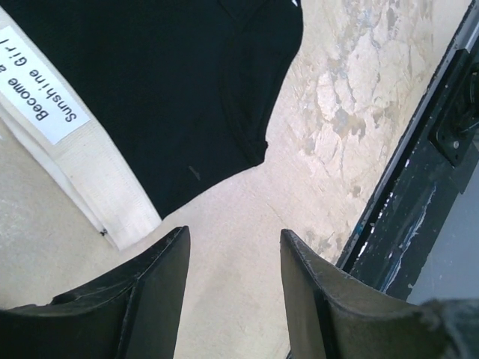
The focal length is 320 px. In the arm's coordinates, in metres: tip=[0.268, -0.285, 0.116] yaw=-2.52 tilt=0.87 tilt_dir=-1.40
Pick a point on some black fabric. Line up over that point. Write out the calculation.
Black fabric: at (174, 65)
Spot straight below the gripper: (175, 203)
Offset right in the picture ≈ -0.001 m
Offset up in the picture ≈ 0.098 m
Picture right, in the arm's axes = (cos(yaw), sin(yaw)) = (cos(-2.52), sin(-2.52)) = (-0.813, -0.582)
Picture up, in the arm's axes = (-sin(yaw), cos(yaw)) = (0.582, -0.813)
Move = offset right · picture right + offset up · picture up = -0.001 · (-0.813, -0.582) + 0.098 · (0.582, -0.813) = (0.058, -0.079) m
Target = tip + move = (0.268, -0.285) + (0.058, -0.079) = (0.326, -0.364) m
Distance to move = √(0.058² + (-0.079)²) = 0.098 m
Already lined up (within 0.02 m)? 0.098 ≥ 0.02, so no
